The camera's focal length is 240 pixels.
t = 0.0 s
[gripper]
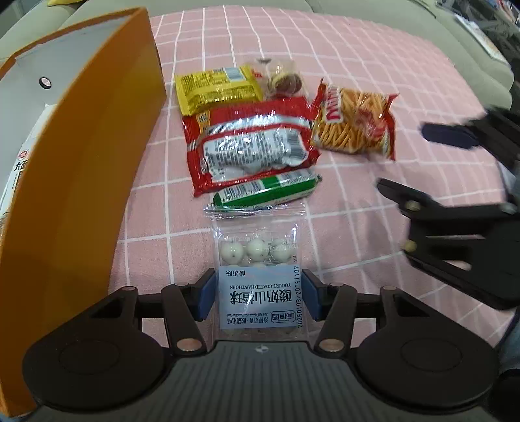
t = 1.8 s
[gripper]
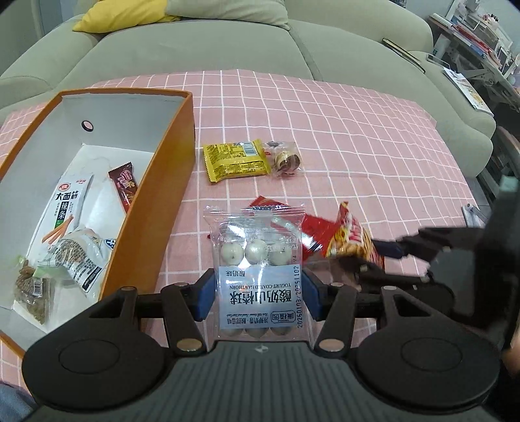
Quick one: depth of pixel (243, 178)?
about 0.320 m

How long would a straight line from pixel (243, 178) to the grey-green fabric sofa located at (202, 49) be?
about 0.437 m

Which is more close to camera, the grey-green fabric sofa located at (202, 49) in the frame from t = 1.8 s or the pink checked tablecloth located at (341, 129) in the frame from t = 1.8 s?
the pink checked tablecloth

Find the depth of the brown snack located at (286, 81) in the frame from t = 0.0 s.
about 0.213 m

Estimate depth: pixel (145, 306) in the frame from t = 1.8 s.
about 0.086 m

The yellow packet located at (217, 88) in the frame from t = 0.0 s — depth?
about 0.218 m

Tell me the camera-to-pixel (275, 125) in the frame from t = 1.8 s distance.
about 0.383 m

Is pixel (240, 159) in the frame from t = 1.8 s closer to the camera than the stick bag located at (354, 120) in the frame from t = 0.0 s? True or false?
false

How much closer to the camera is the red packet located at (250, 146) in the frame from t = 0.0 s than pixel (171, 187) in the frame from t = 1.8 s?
0.050 m

